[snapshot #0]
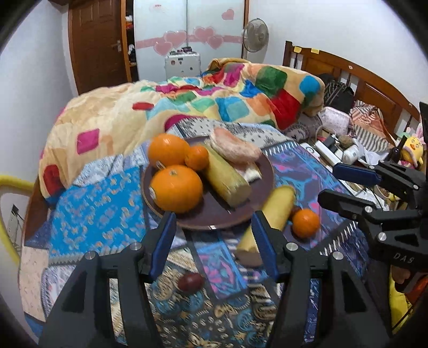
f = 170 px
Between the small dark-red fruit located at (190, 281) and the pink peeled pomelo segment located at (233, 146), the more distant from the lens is the pink peeled pomelo segment.
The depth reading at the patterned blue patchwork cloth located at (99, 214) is 7.8 in.
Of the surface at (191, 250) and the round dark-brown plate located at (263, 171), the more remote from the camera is the round dark-brown plate located at (263, 171).
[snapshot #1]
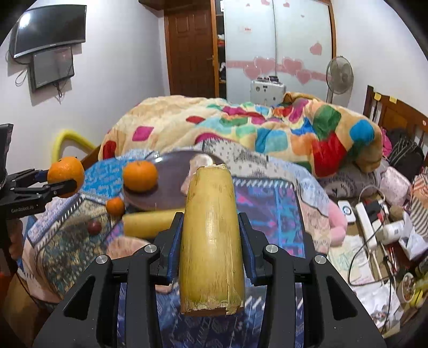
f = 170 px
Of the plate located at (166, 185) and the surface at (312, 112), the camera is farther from the surface at (312, 112).
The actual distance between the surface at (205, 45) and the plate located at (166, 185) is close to 102.6 in.
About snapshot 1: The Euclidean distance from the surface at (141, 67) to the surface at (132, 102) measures 21.6 in.
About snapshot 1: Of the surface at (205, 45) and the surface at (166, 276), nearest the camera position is the surface at (166, 276).
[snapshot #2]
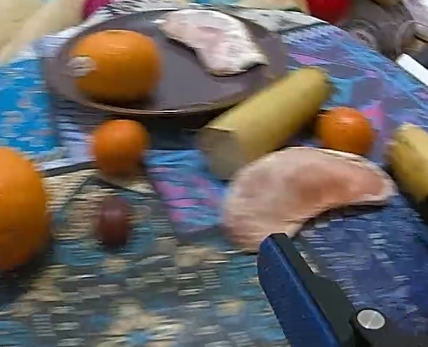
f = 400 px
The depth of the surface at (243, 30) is 12.6 in.
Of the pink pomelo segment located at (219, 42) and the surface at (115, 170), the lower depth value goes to the surface at (115, 170).
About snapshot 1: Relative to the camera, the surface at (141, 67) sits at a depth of 68.5 in.
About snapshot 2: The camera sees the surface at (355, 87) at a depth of 12.5 in.
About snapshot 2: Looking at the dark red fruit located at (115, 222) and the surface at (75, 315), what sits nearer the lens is the surface at (75, 315).
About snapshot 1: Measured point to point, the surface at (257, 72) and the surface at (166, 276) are 83.2 in apart.
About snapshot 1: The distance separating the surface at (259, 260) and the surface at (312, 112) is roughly 29.5 in.
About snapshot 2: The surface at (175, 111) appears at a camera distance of 9.3 in.
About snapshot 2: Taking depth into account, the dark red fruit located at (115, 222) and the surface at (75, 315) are 2.0 in apart.
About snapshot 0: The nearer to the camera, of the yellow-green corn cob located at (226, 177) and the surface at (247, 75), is the yellow-green corn cob located at (226, 177).
